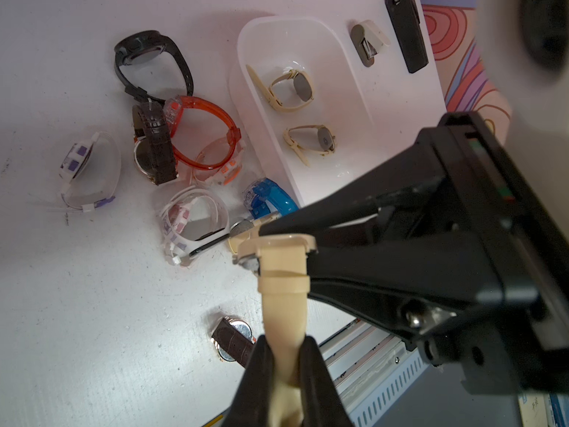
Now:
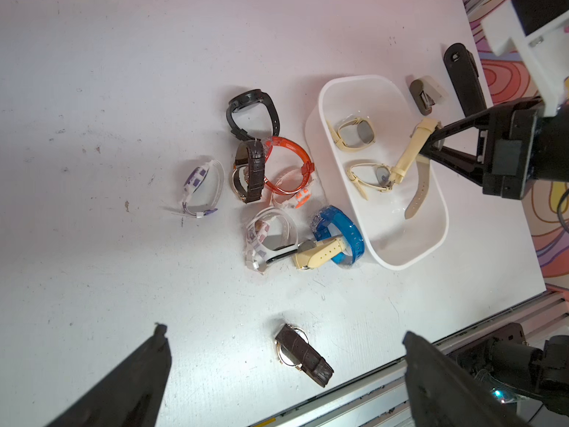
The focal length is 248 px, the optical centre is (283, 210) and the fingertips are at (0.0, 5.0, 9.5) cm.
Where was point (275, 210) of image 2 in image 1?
[197, 190]
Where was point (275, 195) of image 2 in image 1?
[196, 170]
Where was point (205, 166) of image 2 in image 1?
[86, 142]
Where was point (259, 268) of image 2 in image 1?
[181, 262]
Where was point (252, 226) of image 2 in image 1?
[166, 214]
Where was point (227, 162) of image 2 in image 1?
[125, 133]
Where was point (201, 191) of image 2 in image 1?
[87, 175]
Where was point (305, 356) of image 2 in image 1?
[243, 354]
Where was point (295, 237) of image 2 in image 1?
[226, 219]
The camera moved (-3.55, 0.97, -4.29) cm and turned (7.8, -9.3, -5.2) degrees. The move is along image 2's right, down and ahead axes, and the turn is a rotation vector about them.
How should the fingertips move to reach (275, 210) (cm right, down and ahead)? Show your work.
Same point in image 1: (197, 190)
Lens distortion: small
Without the rotation = (197, 190) rotated by (-7.8, 9.3, 5.2) degrees = (241, 218)
Shift in x = 241 - 275 = -34 px
Pixels from centre = 241 - 283 = -42 px
Depth = (focal length × move right - pixels from centre × move ahead) / shift = (248 × (-3.55) - (-42) × (-4.29)) / (-34) = (-880.4 - 180.18) / (-34) = -1060.58 / (-34) = 31.2 cm
Right of the camera = (x - centre x) × depth / focal length = (275 - 283) × 31.2 / 248 = -1.0 cm
Down from the camera = (y - centre y) × depth / focal length = (210 - 210) × 31.2 / 248 = 0.0 cm
Offset = (right, down, depth) - fingertips = (-1.0, 0.0, 31.2) - (0.0, 5.0, 9.5) = (-1.0, -5.0, 21.7) cm
If I closed now, would that point be between the fingertips? no
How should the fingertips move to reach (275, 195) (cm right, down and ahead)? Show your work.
Same point in image 1: (196, 170)
Lens distortion: small
Without the rotation = (196, 170) rotated by (-7.8, 9.3, 5.2) degrees = (242, 200)
Shift in x = 242 - 275 = -33 px
Pixels from centre = 242 - 283 = -41 px
Depth = (focal length × move right - pixels from centre × move ahead) / shift = (248 × (-3.55) - (-41) × (-4.29)) / (-33) = (-880.4 - 175.89) / (-33) = -1056.29 / (-33) = 32.0 cm
Right of the camera = (x - centre x) × depth / focal length = (275 - 283) × 32.0 / 248 = -1.0 cm
Down from the camera = (y - centre y) × depth / focal length = (195 - 210) × 32.0 / 248 = -1.9 cm
Offset = (right, down, depth) - fingertips = (-1.0, -1.9, 32.0) - (0.0, 5.0, 9.5) = (-1.0, -6.9, 22.5) cm
If I closed now, would that point be between the fingertips? no
